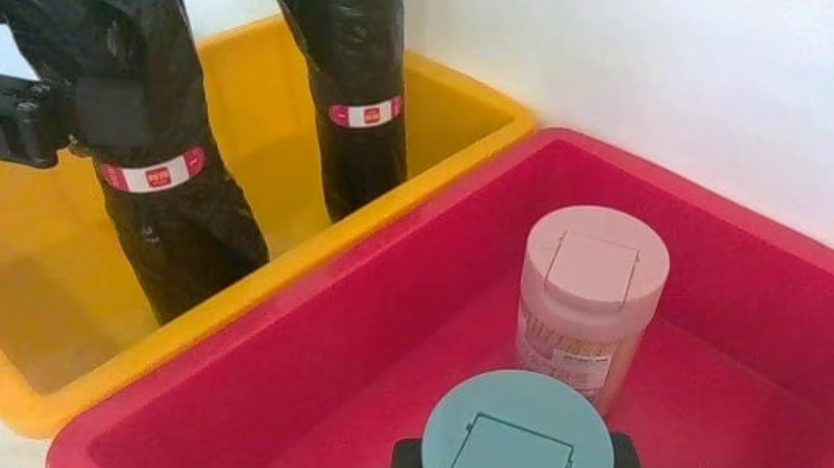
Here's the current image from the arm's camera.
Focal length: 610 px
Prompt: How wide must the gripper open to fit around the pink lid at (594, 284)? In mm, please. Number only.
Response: 46

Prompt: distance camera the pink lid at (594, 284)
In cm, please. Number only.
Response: 20.0

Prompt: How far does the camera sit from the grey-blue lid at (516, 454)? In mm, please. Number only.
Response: 151

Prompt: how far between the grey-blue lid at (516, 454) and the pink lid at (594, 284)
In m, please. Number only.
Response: 0.072

